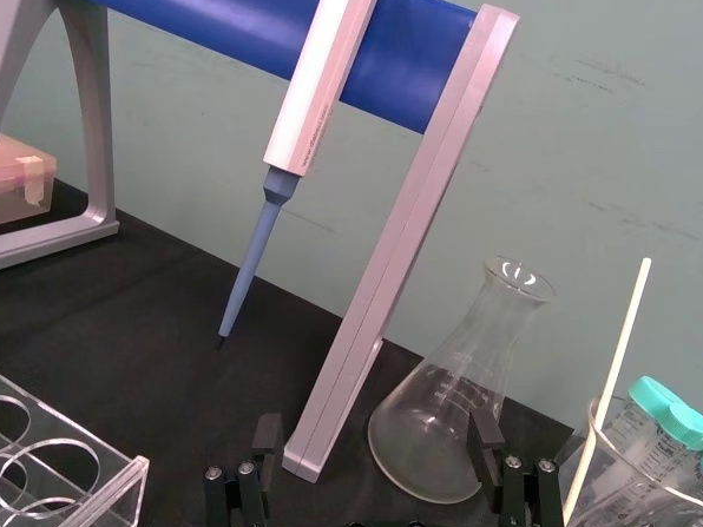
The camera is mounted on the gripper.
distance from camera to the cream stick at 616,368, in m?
0.285 m
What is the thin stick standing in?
A clear beaker.
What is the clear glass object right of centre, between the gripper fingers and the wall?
It is a conical glass flask.
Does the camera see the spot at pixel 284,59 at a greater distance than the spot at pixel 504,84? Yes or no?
No
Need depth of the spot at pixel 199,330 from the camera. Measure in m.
0.368 m
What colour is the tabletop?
The tabletop is black.
